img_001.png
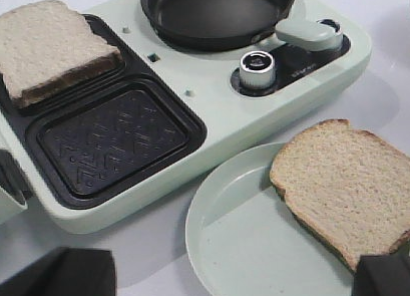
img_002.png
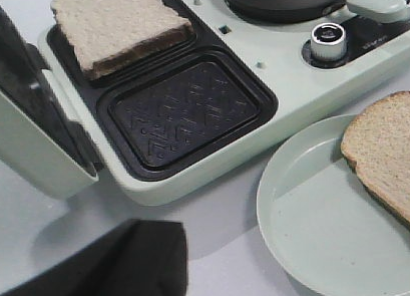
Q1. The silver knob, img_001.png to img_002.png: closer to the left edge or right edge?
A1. Right edge

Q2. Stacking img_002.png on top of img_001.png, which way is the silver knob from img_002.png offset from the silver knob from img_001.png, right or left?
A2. Right

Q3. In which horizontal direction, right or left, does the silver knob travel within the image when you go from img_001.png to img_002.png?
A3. Right

